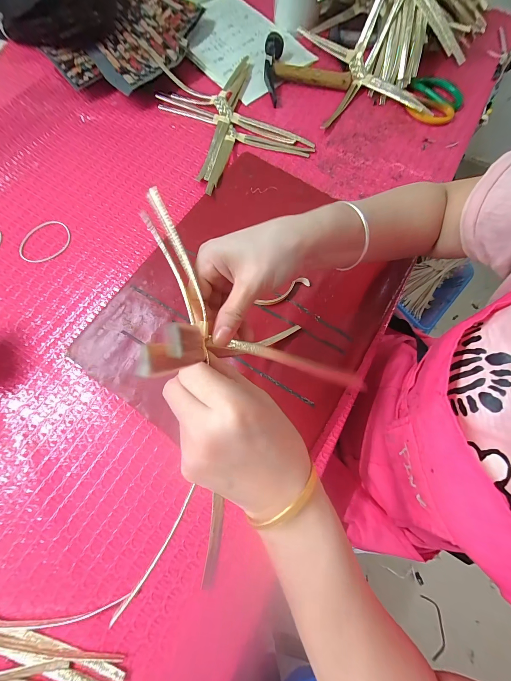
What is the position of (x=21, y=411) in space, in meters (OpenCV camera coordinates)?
(-0.282, 0.085, 0.312)

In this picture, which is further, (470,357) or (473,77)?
(473,77)

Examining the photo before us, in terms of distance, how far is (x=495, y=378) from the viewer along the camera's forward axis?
0.193 m

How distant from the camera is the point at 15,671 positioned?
0.240 meters

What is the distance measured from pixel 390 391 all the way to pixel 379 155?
0.388 m

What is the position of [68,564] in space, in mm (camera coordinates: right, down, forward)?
(-196, 235, 271)

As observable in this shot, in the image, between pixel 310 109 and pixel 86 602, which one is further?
pixel 310 109

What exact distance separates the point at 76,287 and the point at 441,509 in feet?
1.567

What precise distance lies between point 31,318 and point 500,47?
101.7cm

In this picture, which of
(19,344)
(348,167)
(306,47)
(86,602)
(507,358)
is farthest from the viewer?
(306,47)

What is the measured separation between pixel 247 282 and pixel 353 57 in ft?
1.876

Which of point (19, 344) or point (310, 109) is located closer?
point (19, 344)

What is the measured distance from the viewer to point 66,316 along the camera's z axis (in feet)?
1.135

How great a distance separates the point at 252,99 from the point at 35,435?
2.051ft

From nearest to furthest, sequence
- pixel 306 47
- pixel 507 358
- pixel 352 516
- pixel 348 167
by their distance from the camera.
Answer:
pixel 507 358, pixel 352 516, pixel 348 167, pixel 306 47

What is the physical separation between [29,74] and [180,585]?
759 mm

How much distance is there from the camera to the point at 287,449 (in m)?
0.146

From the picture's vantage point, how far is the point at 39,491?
0.944 ft

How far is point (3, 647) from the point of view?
0.244 m

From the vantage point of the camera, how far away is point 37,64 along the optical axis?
0.426 metres

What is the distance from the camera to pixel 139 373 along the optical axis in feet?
1.008

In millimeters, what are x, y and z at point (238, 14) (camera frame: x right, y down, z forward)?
(-35, -665, 528)

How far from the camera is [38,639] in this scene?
0.818 feet
